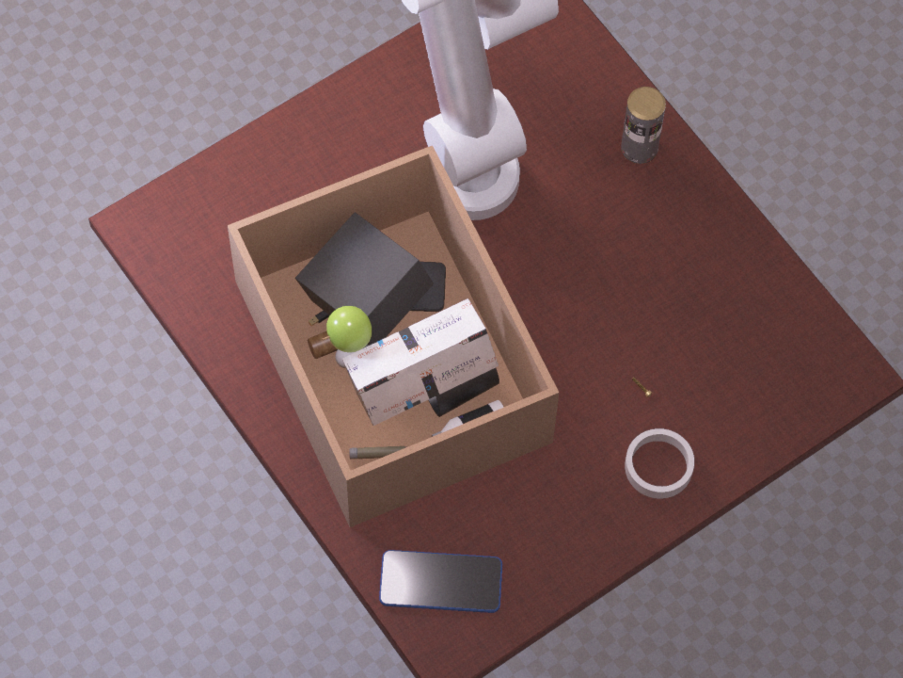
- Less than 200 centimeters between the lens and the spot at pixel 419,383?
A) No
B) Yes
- A) No
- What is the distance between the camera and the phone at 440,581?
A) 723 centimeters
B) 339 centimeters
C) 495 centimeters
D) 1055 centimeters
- B) 339 centimeters
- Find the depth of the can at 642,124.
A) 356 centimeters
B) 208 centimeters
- A) 356 centimeters
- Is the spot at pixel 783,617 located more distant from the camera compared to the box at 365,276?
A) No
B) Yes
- B) Yes
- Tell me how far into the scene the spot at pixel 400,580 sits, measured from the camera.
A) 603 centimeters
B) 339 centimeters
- B) 339 centimeters
